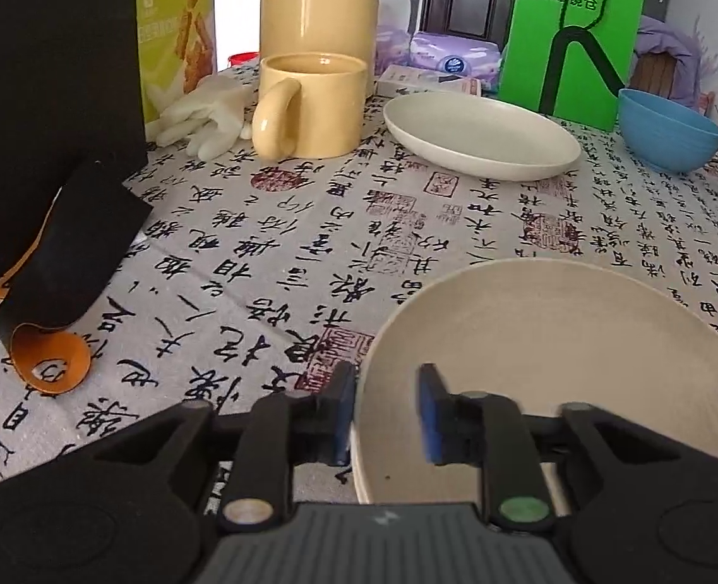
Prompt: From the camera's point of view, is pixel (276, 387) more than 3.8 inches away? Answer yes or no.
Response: yes

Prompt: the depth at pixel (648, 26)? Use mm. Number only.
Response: 948

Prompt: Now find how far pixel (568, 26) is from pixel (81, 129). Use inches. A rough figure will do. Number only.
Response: 22

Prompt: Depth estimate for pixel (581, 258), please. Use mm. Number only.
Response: 305

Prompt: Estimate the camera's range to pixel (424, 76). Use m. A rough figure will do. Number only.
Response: 0.57

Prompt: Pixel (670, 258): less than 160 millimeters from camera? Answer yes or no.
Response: no

